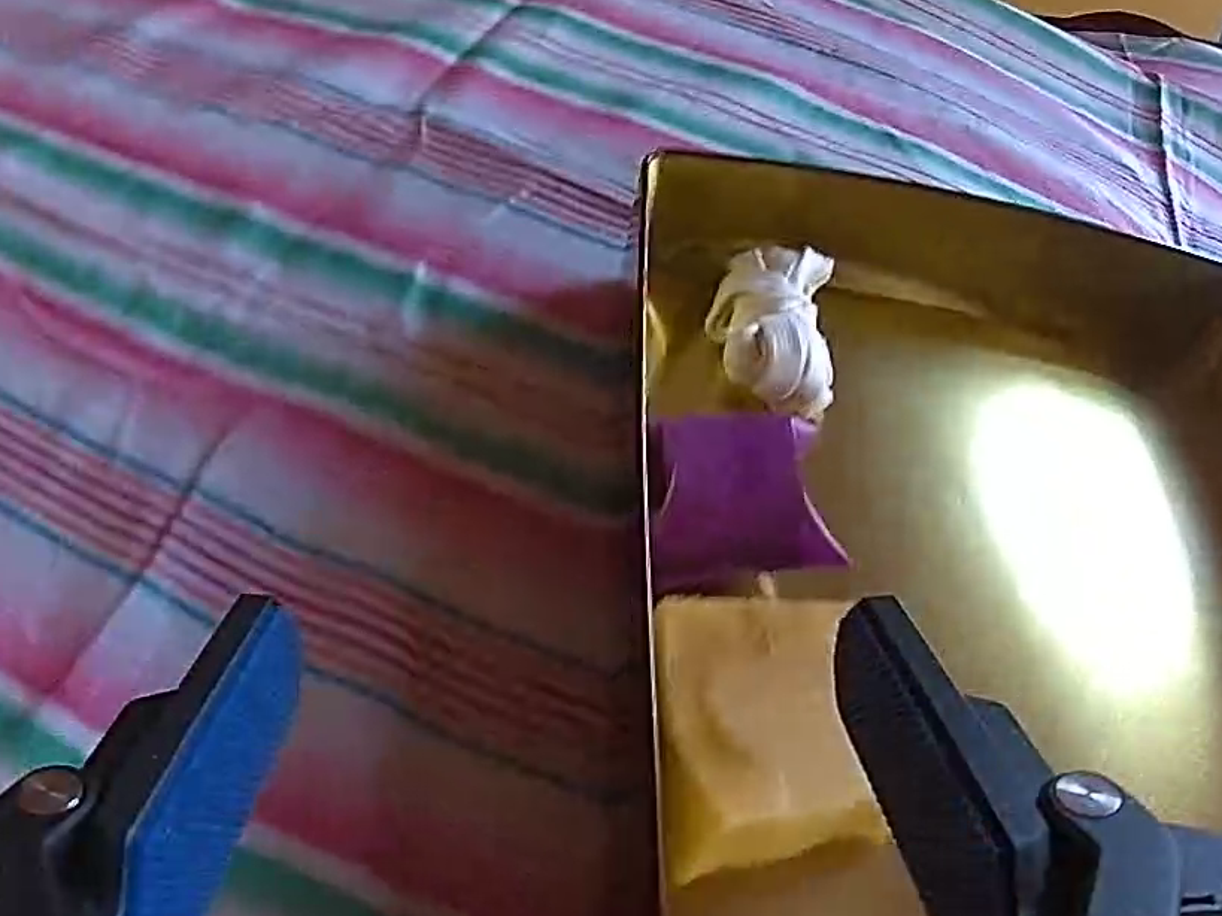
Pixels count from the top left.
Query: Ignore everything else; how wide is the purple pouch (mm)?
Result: 39 mm
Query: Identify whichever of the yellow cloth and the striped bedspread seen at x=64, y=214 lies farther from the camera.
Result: the striped bedspread
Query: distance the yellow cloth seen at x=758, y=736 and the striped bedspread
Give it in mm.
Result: 280 mm
